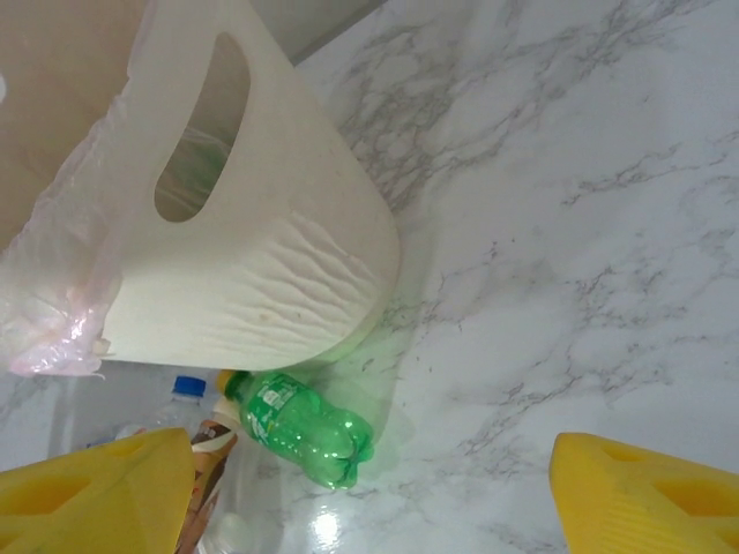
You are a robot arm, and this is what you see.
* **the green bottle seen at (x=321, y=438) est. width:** 2.3 inches
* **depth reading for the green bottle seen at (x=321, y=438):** 14.0 inches
